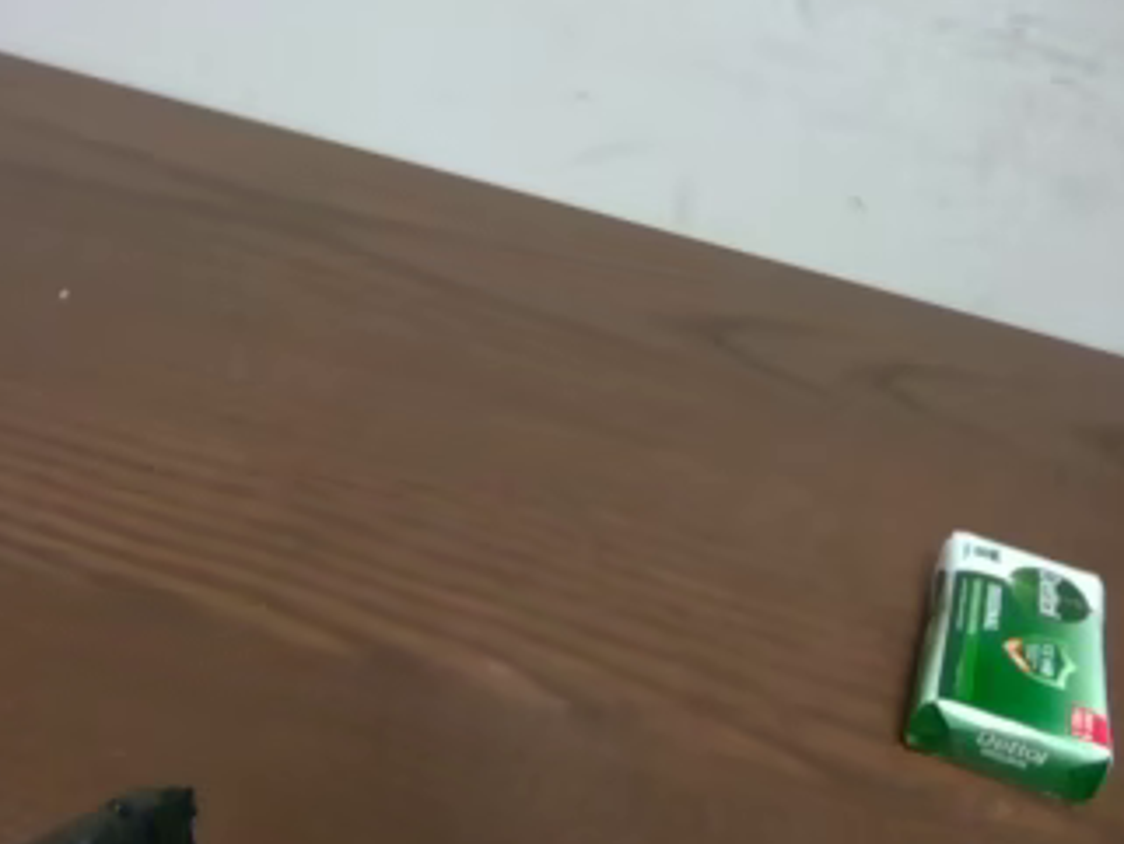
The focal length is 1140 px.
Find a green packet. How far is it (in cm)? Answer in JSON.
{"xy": [1006, 709], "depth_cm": 32.8}
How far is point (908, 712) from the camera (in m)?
0.355
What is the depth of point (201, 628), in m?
0.316
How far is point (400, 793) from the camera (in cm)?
28.8
